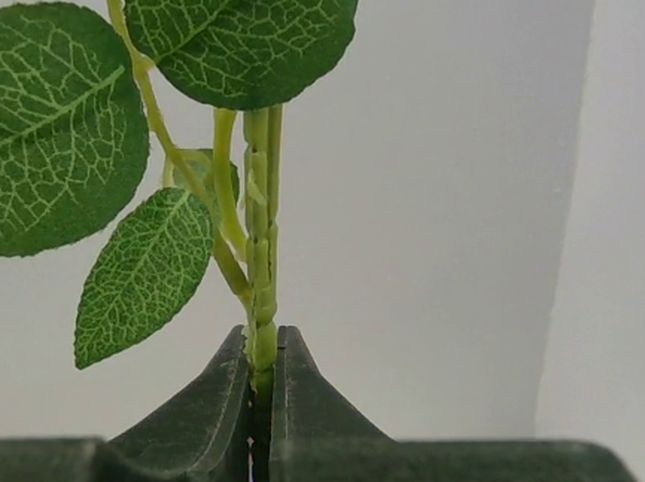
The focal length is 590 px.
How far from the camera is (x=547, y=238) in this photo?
0.554m

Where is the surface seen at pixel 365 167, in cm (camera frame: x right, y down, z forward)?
(3.4, -5.8, 47.0)

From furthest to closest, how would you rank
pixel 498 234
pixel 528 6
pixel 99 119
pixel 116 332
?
pixel 498 234 > pixel 528 6 > pixel 116 332 > pixel 99 119

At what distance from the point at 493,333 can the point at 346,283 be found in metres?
0.174

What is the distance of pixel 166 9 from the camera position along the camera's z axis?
84 millimetres

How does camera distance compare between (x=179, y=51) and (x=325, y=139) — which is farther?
(x=325, y=139)

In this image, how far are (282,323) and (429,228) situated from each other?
151 mm

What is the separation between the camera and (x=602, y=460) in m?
0.035

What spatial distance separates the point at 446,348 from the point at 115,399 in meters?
0.308

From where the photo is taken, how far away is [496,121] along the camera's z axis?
492mm

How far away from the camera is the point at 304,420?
0.085 m

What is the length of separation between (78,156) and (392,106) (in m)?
0.400

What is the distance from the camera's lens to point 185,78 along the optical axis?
0.289 feet

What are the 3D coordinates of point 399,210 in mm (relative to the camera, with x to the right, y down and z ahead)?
(64, -25, 495)

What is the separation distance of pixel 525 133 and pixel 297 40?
1.487 ft

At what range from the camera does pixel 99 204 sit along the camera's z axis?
8.4 cm

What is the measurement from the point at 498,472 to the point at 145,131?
0.072 metres

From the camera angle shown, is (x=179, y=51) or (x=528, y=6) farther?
(x=528, y=6)

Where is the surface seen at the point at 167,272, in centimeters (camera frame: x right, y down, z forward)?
(-2.9, 0.6, 10.6)

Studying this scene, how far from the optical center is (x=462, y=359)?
0.580 m

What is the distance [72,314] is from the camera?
435 millimetres

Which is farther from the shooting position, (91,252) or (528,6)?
(528,6)

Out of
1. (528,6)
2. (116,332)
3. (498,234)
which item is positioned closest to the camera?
(116,332)
